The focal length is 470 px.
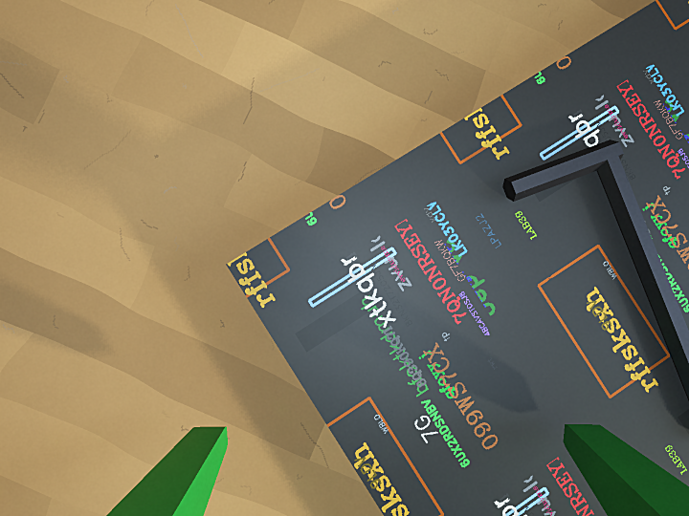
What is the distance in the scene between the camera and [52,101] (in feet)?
0.435

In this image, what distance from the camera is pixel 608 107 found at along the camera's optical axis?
12.4 cm

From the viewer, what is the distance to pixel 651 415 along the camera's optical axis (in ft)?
0.394

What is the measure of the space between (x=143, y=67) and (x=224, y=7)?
0.030 m

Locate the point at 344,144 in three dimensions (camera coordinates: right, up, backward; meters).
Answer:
(0.000, 0.033, -0.138)

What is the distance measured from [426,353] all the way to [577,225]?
52mm

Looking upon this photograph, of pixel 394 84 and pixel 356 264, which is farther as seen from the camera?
pixel 394 84

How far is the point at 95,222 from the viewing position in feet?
0.431

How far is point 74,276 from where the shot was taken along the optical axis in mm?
130

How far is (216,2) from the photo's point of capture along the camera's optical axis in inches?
5.42

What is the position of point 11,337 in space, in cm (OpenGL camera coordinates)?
(-9.1, -2.2, -12.8)

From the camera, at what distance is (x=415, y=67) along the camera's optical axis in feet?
0.461

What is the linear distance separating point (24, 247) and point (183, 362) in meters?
0.054

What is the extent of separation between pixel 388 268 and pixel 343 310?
0.015m

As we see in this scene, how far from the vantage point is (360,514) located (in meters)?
0.132

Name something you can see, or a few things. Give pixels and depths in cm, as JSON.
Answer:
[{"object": "hex key", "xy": [629, 227], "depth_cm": 11.8}, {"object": "book", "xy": [498, 290], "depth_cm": 11.9}]
